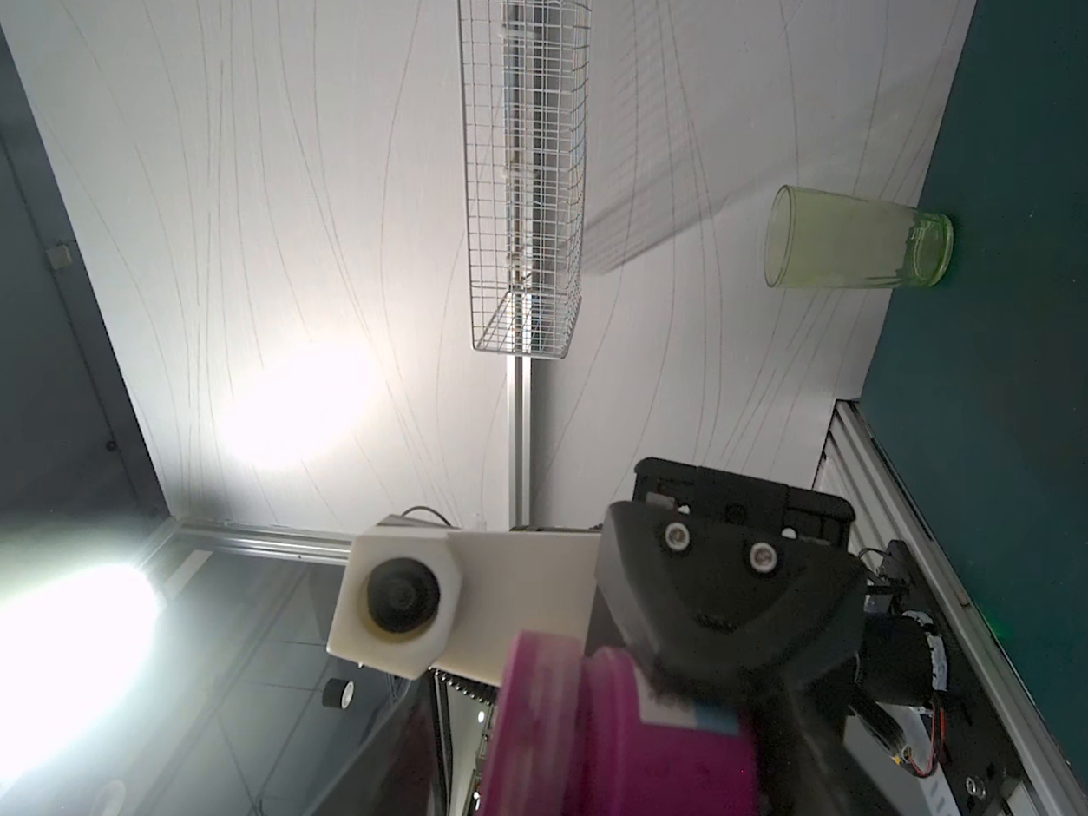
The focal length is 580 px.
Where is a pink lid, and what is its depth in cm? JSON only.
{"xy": [532, 738], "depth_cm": 7.8}
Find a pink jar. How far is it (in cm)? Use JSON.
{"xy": [619, 799], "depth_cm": 7.6}
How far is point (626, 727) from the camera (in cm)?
8.0
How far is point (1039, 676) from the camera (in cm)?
36.7
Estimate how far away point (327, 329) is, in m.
0.789
